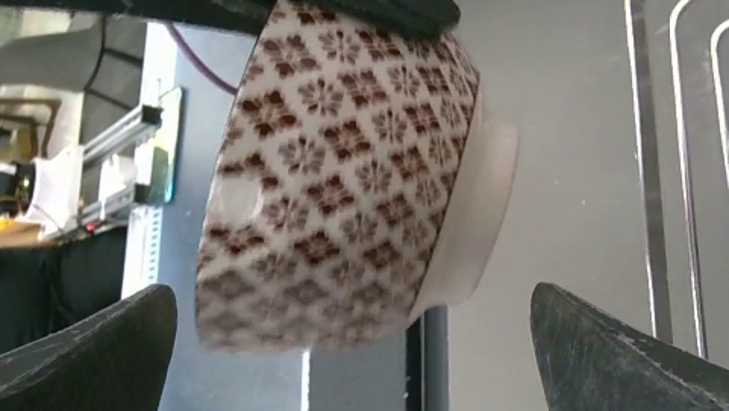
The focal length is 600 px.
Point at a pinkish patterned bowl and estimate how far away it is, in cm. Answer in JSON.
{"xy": [331, 238], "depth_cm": 12.1}
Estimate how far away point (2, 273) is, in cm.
110.8
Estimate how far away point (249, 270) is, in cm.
12.2
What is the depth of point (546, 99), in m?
0.39
